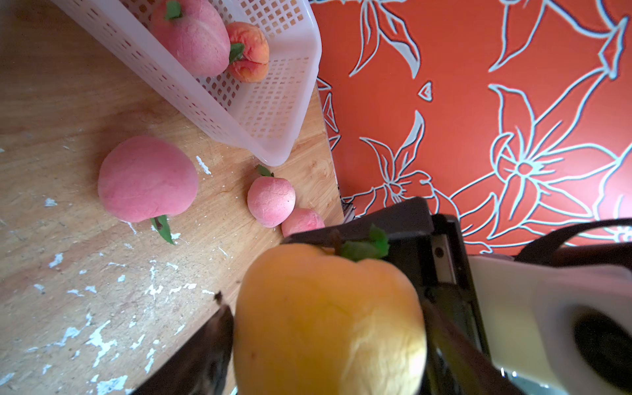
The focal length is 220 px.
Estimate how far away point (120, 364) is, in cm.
21.3
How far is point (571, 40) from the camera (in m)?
0.407
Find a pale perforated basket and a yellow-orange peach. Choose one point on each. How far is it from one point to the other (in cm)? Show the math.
Pale perforated basket: pixel (266, 113), depth ≈ 32.2 cm
Yellow-orange peach: pixel (325, 318), depth ≈ 6.8 cm
Offset in the image plane ≈ 16.3 cm
Depth offset = 32.2 − 6.8 = 25.4 cm
Straight-line distance = √(offset in the image plane² + depth offset²) = √(16.3² + 25.4²) = 30.2 cm
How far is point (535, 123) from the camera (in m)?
0.484
